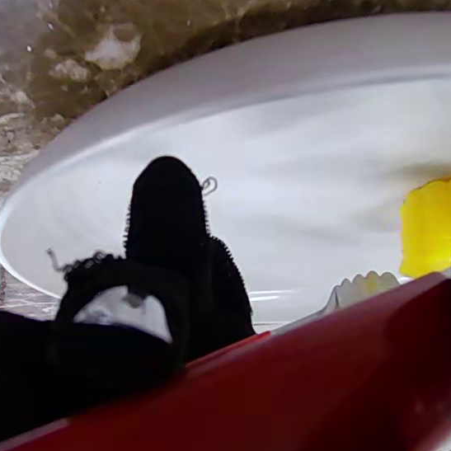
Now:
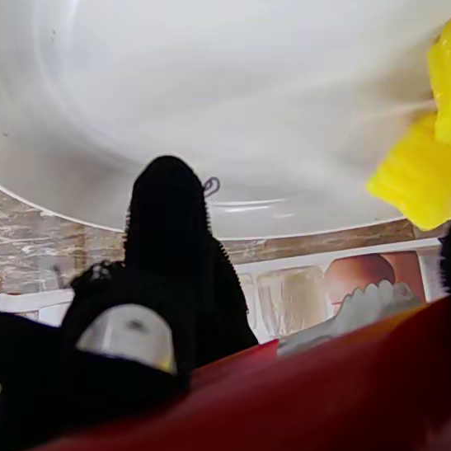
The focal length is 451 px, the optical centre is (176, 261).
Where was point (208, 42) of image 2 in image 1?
[223, 189]
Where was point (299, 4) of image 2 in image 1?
[298, 170]
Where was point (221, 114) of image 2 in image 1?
[232, 231]
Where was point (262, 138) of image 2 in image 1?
[268, 247]
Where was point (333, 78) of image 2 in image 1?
[328, 213]
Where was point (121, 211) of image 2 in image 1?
hidden
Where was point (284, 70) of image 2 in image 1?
[286, 207]
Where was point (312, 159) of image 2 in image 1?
[312, 262]
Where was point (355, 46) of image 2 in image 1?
[345, 194]
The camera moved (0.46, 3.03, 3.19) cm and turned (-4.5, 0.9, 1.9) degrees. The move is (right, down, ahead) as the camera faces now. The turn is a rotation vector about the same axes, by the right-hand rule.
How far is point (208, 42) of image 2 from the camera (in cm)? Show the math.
In image 1: (223, 189)
Lens distortion: small
Corrected for the turn = (223, 189) rotated by (4.5, -0.9, -1.9) degrees = (214, 151)
Parallax in y = 151 - 42 = 109 px
Pixels from centre = 151 - 261 = -110 px
Depth = (focal length * move down - pixels from centre * move ahead) / parallax = (451 * 3.03 - (-110) * 3.19) / 109 = (1366.53 - (-350.9)) / 109 = 1717.43 / 109 = 15.8 cm
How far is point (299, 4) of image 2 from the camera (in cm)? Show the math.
In image 1: (298, 170)
Lens distortion: small
Corrected for the turn = (298, 170) rotated by (4.5, -0.9, -1.9) degrees = (289, 129)
Parallax in y = 129 - 4 = 125 px
Pixels from centre = 129 - 261 = -132 px
Depth = (focal length * move down - pixels from centre * move ahead) / parallax = (451 * 3.03 - (-132) * 3.19) / 125 = (1366.53 - (-421.08)) / 125 = 1787.61 / 125 = 14.3 cm
